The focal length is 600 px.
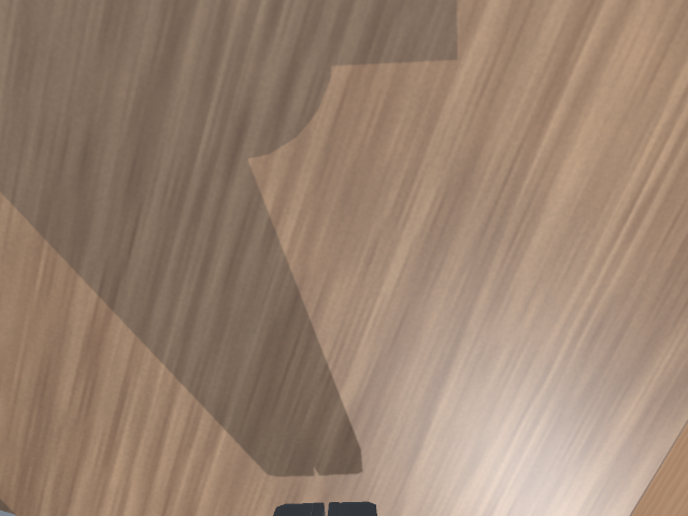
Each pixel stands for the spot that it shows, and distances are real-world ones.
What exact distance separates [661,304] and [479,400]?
1.51 inches

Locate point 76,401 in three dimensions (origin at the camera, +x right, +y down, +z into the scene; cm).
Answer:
(-5.2, 2.8, 12.1)

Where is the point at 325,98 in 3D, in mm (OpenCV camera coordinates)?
(-3, -27, 101)

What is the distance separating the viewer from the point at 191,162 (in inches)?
4.14

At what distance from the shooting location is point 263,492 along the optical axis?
0.414 ft

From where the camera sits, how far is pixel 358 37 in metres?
0.097

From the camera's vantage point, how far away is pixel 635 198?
103mm

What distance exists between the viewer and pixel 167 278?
0.368 feet

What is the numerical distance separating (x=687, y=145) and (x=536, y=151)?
0.026 meters

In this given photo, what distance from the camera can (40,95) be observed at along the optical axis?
0.103 meters

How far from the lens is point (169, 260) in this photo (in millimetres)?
111

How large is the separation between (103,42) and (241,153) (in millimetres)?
28

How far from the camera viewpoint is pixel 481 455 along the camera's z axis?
12.1 centimetres

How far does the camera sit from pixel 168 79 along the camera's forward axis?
0.101 metres

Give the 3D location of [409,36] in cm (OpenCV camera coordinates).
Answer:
(1.1, -3.6, 9.7)
